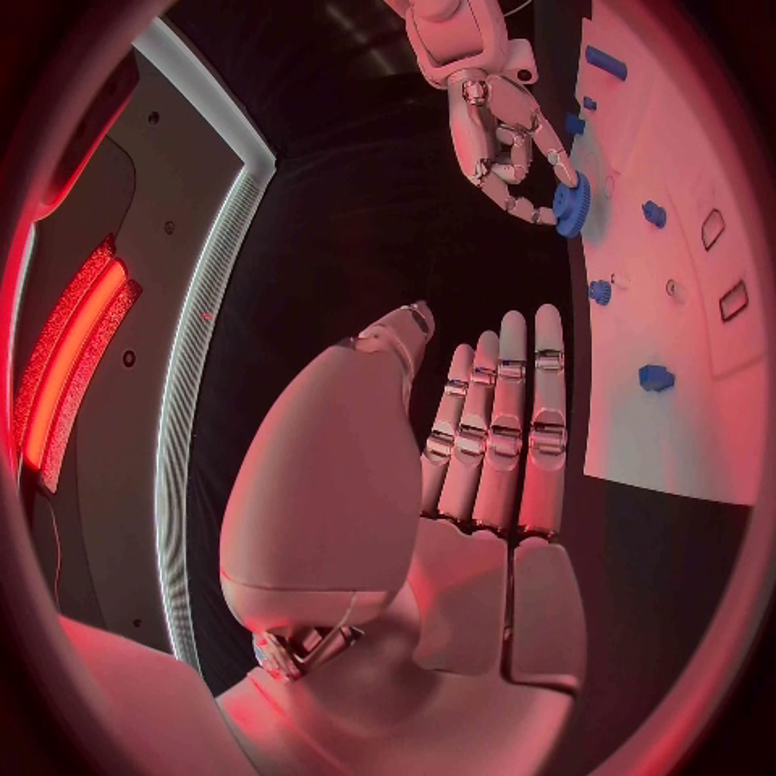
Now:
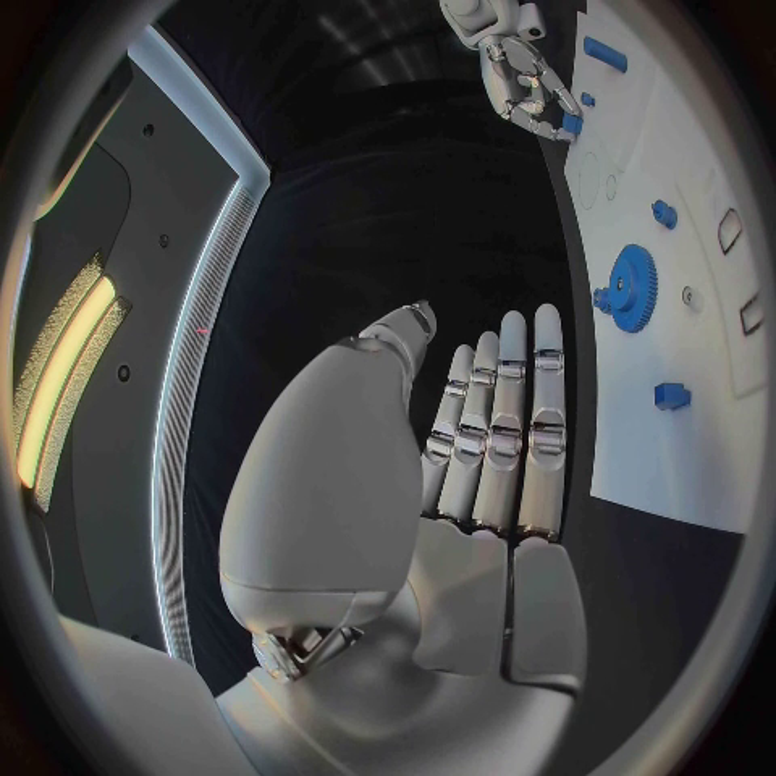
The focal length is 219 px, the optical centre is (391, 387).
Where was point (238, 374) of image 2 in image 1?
[243, 359]
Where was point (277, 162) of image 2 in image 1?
[282, 149]
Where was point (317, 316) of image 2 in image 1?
[323, 302]
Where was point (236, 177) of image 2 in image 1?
[241, 163]
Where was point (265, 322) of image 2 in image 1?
[271, 308]
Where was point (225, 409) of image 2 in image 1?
[230, 394]
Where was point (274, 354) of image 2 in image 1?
[279, 340]
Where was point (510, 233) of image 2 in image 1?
[513, 227]
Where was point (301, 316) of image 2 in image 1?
[307, 302]
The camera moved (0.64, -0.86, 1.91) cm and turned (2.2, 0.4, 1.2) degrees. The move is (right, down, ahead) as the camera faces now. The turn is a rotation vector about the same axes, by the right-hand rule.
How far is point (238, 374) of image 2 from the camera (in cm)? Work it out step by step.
In image 1: (243, 359)
Lens distortion: too large to triangulate
Depth by eye ≈ 93.1 cm
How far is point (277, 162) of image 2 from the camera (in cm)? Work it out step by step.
In image 1: (282, 149)
Lens distortion: too large to triangulate
Depth by eye ≈ 126.5 cm
